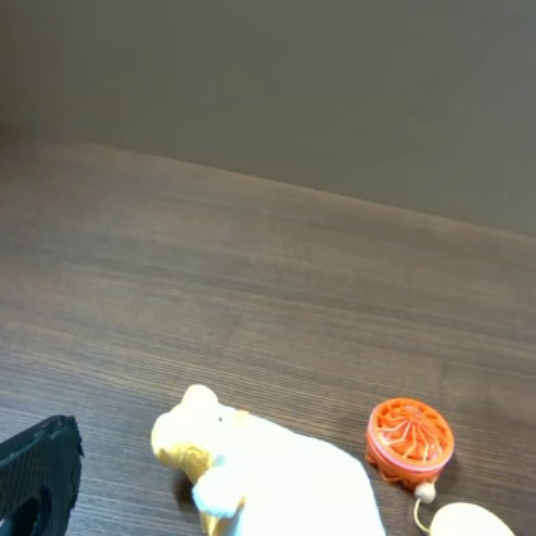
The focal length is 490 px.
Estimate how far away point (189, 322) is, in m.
0.375
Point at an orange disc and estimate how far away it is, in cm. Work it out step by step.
Position in the image: (411, 438)
Opposite edges: (368, 423), (447, 463)
Apparent size = √((447 − 368)² + (463 − 423)²) = 89 px
Actual size ≈ 5.0 cm
Distance = focal length × actual size ÷ apparent size = 490 × 5.0 ÷ 89 = 27.5 cm
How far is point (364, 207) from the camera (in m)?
0.607
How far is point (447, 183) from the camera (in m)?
0.601
